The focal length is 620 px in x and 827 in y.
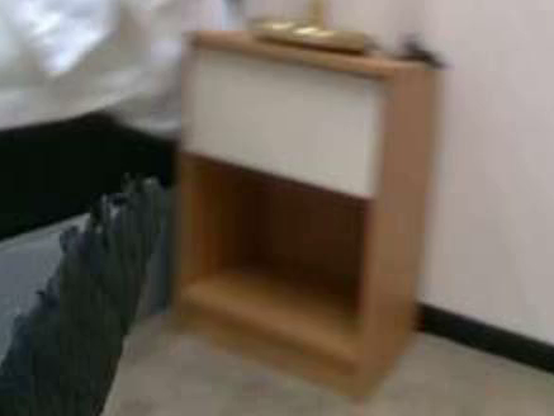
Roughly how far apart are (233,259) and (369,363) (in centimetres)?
39.1

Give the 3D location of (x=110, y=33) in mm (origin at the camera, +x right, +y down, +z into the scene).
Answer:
(-236, -190, 937)

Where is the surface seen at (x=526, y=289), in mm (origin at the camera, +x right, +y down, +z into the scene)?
(511, 126, 1203)

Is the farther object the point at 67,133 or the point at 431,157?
the point at 431,157

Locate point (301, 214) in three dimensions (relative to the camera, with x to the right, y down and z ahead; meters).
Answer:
(0.060, 0.012, 1.410)

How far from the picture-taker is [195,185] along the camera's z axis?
1.201 metres

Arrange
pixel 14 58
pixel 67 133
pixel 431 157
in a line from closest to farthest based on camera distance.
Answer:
pixel 14 58, pixel 67 133, pixel 431 157

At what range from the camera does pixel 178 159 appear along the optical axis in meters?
1.271

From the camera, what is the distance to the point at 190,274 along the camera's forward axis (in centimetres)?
122.8

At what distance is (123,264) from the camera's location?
11.1 centimetres

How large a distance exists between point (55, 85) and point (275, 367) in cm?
52.3

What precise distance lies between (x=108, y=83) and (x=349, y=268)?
23.93 inches

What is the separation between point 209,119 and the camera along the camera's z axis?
1133 mm

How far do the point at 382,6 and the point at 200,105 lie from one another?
43.5cm

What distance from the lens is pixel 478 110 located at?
1.218 metres

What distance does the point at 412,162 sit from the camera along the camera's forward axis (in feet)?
3.719

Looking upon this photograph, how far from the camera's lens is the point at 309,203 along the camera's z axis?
1.396 m

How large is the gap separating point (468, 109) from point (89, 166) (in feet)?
2.377

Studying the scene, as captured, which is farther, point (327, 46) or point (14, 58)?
point (327, 46)

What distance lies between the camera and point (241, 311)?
1.186 metres

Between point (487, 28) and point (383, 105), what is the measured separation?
0.367 metres

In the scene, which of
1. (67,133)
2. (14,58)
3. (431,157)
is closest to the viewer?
(14,58)
